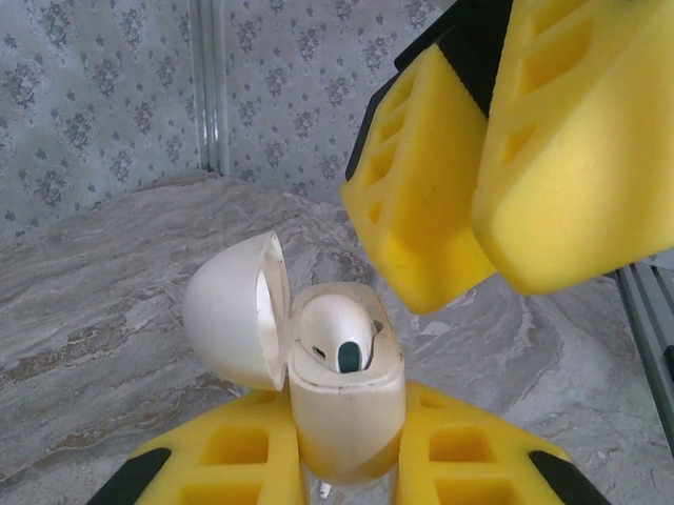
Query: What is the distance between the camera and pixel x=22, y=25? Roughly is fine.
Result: 473 mm from the camera.
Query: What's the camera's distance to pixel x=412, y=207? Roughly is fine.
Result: Around 76 mm.
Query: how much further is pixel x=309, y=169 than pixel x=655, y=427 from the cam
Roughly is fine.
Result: About 421 mm further away.
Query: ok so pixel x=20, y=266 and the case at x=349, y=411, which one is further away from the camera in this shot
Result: Pixel x=20, y=266 is deeper.
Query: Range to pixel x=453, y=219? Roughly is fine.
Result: Maybe 83 mm.
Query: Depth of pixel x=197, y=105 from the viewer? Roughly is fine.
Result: Pixel x=197, y=105 sits about 757 mm away.
